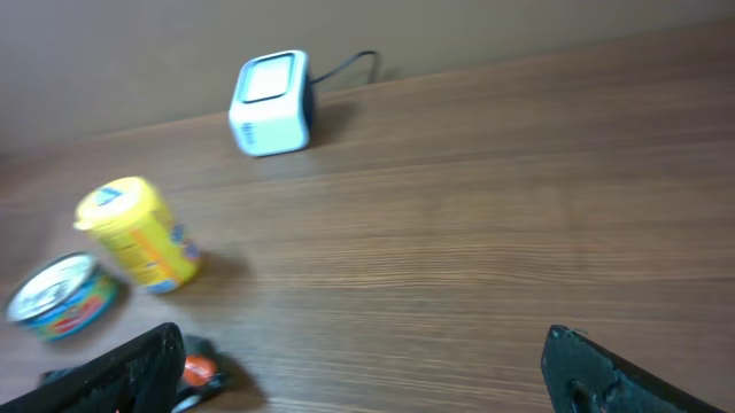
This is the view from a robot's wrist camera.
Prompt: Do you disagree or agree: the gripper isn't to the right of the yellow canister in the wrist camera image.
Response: Disagree

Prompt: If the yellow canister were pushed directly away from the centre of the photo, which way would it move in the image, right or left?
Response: Left

